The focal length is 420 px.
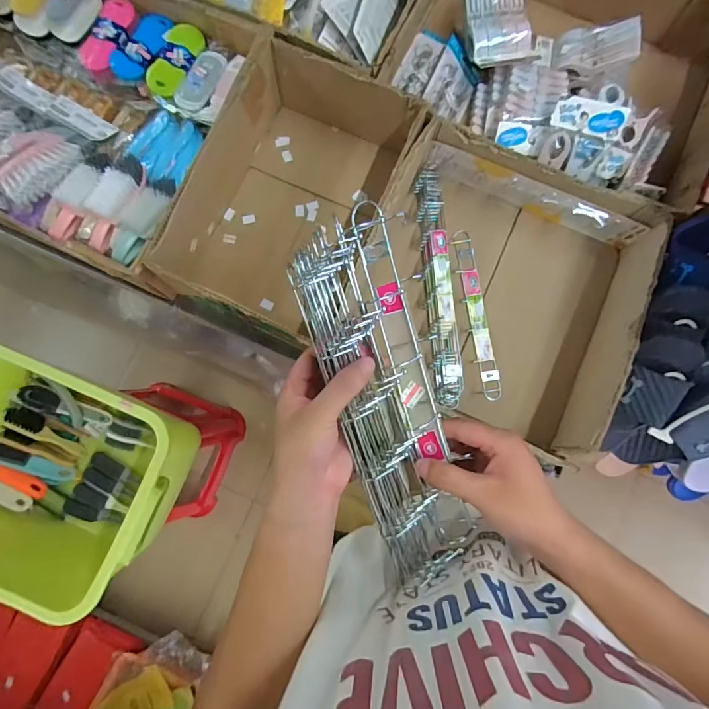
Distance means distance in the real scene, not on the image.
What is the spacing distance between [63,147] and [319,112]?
0.458 m

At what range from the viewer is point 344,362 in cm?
35.9

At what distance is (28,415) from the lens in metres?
0.926

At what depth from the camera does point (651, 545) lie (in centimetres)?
135.8

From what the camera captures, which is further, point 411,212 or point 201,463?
point 201,463

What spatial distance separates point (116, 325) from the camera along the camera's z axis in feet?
4.785

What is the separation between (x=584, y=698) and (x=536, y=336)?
0.613 metres

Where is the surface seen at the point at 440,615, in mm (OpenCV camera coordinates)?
(67, 203, 328)

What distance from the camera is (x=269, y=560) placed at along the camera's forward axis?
1.141 feet

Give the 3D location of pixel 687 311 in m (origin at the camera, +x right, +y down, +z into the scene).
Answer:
(0.526, -0.068, 0.666)

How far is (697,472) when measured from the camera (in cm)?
75.3

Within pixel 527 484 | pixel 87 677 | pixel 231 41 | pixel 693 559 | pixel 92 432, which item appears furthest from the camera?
pixel 693 559

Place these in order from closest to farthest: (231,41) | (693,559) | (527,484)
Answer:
(527,484) < (231,41) < (693,559)

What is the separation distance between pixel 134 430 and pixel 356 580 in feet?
2.598

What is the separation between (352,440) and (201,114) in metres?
0.693

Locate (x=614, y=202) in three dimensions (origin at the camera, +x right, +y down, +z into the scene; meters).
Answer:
(0.427, -0.250, 0.694)

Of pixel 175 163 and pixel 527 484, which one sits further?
pixel 175 163

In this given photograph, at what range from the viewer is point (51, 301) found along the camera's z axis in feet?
4.416

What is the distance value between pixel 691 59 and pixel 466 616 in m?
1.189

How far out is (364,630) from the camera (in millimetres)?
347

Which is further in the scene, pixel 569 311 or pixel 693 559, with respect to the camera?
pixel 693 559

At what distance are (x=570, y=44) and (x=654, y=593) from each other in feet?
3.143

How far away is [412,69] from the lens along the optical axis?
0.822 meters
